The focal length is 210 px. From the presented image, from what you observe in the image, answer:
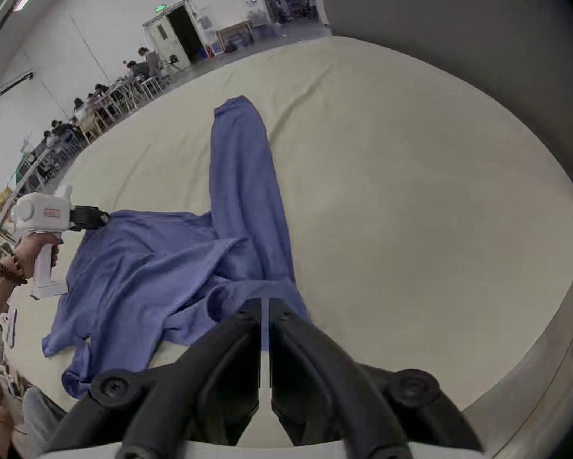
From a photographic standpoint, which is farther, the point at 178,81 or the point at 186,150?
the point at 178,81

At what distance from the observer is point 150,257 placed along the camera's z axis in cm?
26.9

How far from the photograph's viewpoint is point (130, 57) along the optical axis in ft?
12.267

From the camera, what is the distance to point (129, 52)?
11.847 ft

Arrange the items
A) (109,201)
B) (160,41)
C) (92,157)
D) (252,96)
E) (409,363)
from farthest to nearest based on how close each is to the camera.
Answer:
(160,41), (92,157), (252,96), (109,201), (409,363)

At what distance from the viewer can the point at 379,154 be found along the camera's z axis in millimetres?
286

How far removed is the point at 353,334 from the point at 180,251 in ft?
0.749

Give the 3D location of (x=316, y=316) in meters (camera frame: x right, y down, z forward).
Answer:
(0.031, 0.085, 0.194)

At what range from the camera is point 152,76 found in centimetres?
327.8

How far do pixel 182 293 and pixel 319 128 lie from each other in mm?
344

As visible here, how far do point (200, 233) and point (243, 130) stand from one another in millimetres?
237

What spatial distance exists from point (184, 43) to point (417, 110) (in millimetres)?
7669

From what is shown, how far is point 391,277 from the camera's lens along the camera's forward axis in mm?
198

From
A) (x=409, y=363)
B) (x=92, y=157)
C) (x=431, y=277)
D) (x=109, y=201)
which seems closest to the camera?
(x=409, y=363)

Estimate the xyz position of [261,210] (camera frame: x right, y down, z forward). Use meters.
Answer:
(-0.033, -0.025, 0.274)

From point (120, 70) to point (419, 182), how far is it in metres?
8.249

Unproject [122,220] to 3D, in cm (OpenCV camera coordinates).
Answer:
(-32.2, -1.2, 32.8)

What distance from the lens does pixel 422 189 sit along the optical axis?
0.239 meters

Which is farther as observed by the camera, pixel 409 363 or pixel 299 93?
pixel 299 93

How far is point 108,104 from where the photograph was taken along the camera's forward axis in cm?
330.4

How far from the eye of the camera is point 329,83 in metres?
0.455

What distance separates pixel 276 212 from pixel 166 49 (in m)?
7.548

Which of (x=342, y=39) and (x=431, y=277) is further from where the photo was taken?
(x=342, y=39)
